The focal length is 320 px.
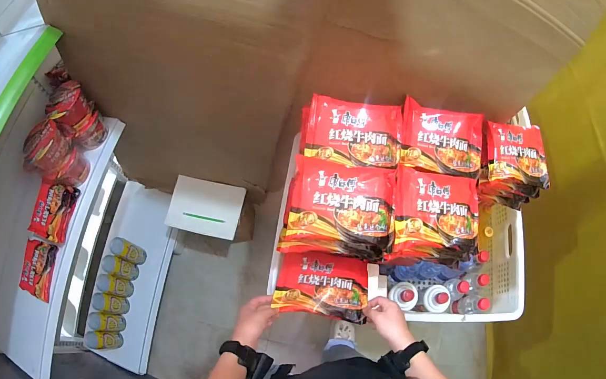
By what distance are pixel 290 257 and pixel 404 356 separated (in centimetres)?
30.2

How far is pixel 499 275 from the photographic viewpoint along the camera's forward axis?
2.287 ft

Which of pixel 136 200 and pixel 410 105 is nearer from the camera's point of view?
pixel 410 105

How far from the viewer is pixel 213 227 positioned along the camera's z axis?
1.161 m

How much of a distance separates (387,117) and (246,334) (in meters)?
0.455

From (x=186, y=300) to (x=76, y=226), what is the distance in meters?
0.652

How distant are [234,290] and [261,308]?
84.6cm

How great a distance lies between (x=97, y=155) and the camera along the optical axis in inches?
31.89

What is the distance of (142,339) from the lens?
112.8 cm

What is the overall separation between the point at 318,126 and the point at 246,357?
0.412m

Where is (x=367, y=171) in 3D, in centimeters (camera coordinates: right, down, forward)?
(10.8, -2.9, 53.2)

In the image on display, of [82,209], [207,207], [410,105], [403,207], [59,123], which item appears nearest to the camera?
[403,207]

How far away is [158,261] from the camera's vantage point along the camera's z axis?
1.262m

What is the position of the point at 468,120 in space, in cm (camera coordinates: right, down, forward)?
(32.3, -13.6, 56.4)

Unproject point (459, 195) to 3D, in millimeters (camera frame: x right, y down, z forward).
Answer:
(276, 11, 523)

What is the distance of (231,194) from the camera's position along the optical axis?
117.6 centimetres

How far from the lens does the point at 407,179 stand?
1.715ft

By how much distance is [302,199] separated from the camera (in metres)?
0.524

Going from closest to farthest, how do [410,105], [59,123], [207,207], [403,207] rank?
[403,207], [410,105], [59,123], [207,207]

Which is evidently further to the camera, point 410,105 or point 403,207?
point 410,105

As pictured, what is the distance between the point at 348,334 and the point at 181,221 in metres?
0.811

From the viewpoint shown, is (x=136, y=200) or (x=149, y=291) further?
(x=136, y=200)

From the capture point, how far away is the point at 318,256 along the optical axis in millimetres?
638
